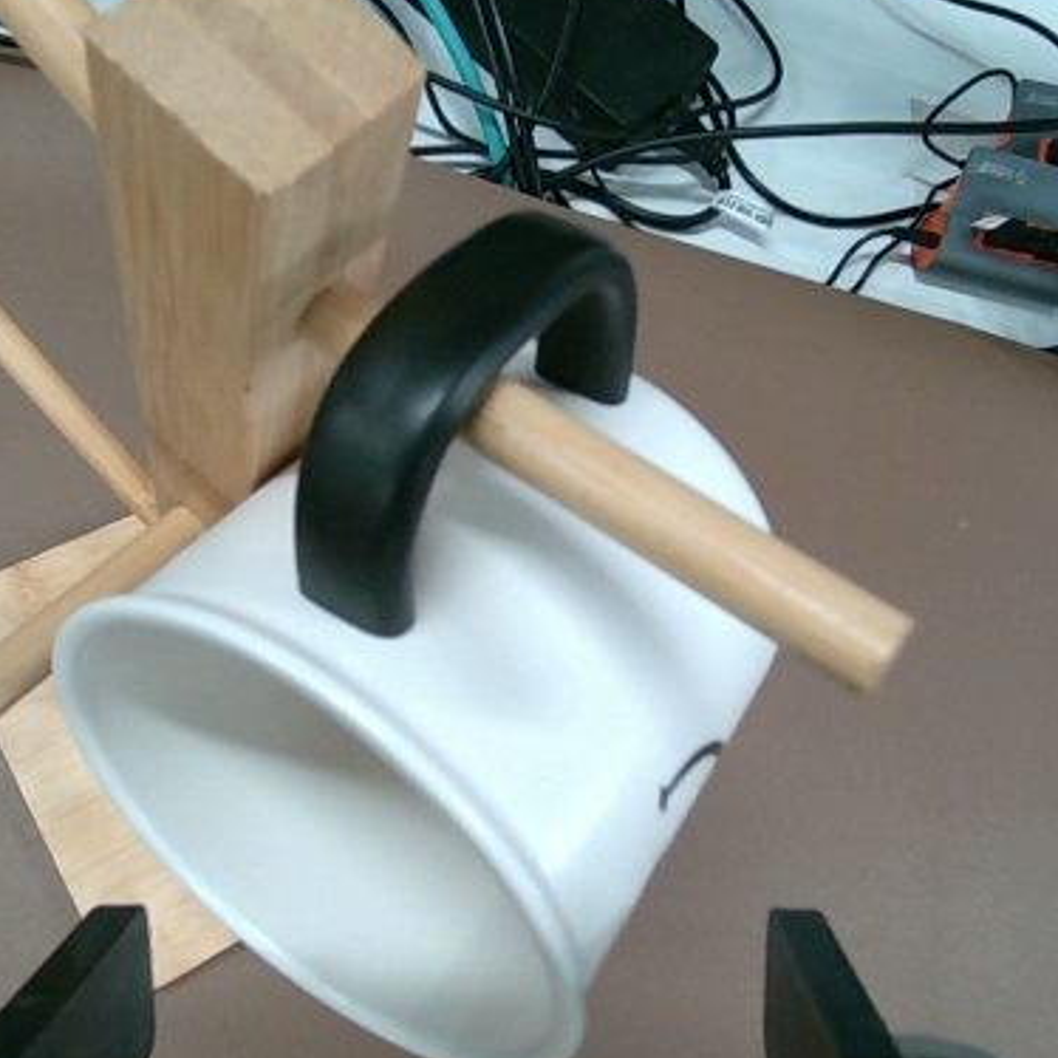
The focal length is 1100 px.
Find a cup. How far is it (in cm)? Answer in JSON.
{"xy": [507, 855], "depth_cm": 13.0}
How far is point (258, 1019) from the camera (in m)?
0.389
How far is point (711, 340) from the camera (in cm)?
53.0
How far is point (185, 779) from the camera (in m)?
0.194
